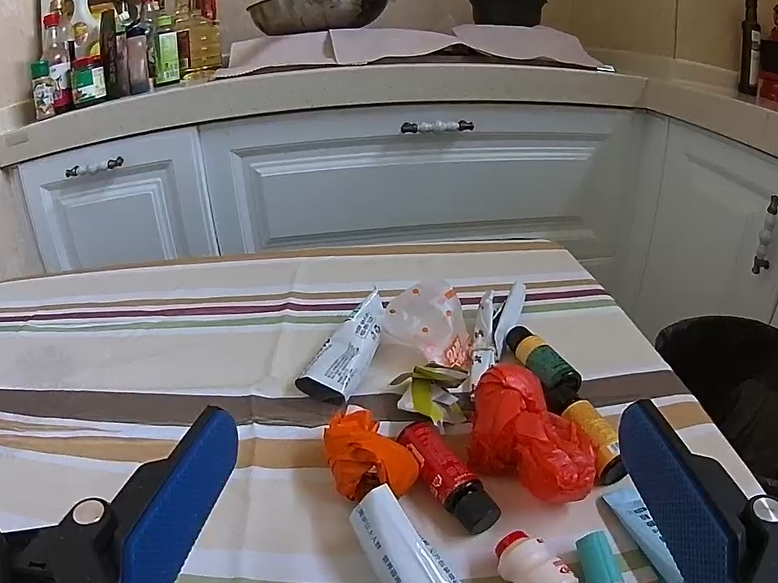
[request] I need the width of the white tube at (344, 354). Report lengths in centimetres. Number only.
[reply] 3.4
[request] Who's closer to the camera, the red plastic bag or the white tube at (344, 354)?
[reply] red plastic bag
